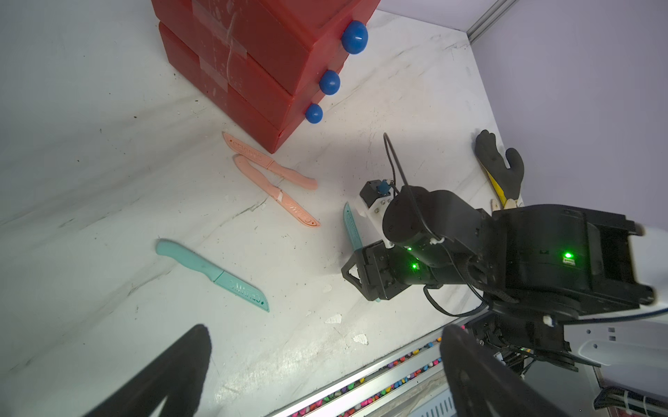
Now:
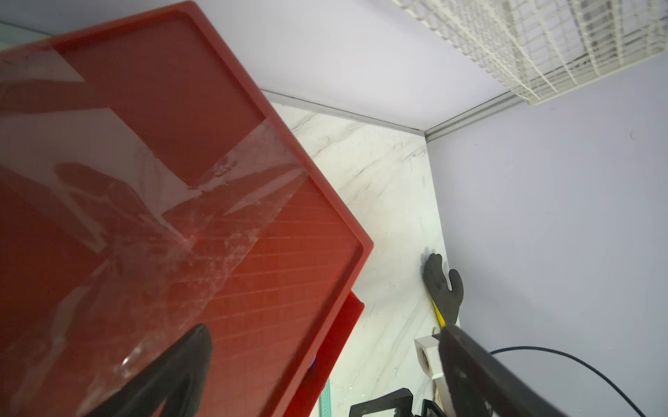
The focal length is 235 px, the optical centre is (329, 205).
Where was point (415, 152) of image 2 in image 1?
[456, 45]
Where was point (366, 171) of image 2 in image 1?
[405, 54]
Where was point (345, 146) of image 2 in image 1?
[383, 31]
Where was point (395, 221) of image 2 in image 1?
[439, 99]
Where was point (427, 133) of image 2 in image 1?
[469, 33]
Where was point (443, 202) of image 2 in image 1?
[494, 94]
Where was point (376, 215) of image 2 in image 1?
[419, 91]
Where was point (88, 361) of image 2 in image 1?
out of view
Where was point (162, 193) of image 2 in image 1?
out of view
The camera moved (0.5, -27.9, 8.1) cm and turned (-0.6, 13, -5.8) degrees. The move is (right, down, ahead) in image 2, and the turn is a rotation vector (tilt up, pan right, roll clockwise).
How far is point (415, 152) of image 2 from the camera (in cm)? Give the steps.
Same point in image 1: (456, 45)
Lens distortion: small, but non-square pixels can throw off triangulation
Depth by eye ≈ 68.6 cm
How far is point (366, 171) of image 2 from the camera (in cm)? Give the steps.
Same point in image 1: (405, 54)
Lens distortion: small, but non-square pixels can throw off triangulation
Depth by eye ≈ 54.4 cm
